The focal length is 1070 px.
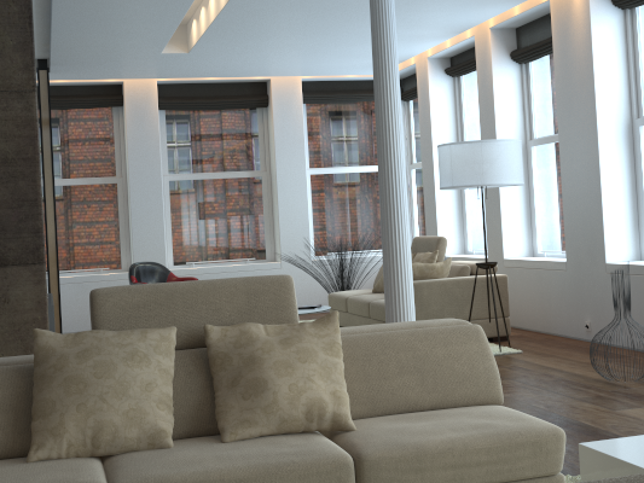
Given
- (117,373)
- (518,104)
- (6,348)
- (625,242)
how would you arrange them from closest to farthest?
(117,373) < (6,348) < (625,242) < (518,104)

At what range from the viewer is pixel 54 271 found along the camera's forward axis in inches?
453

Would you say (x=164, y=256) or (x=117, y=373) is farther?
(x=164, y=256)

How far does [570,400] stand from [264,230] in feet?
25.9

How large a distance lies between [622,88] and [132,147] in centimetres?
649

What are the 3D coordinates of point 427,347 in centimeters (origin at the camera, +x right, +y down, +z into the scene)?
(42, 42, 427)

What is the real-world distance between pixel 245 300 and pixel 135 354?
0.52m

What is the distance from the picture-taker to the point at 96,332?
3942 mm

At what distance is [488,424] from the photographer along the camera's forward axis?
3.82 metres

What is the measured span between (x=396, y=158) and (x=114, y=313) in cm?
283

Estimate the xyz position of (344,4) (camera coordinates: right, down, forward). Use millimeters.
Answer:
(196, -2030, 9079)

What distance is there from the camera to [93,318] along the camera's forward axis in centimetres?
407

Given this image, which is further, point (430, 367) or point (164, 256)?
point (164, 256)

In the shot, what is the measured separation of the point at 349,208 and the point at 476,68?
11.9ft

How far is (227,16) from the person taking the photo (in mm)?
9352

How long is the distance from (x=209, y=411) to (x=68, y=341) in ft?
1.86

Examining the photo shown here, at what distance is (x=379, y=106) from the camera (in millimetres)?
6509

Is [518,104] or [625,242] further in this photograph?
[518,104]

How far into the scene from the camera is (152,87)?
43.2 feet

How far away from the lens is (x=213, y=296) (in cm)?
418

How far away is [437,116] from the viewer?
40.9 ft

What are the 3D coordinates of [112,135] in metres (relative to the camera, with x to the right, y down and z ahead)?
(-2.60, -1.32, 13.41)

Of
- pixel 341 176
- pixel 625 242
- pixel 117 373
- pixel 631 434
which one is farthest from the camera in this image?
pixel 341 176
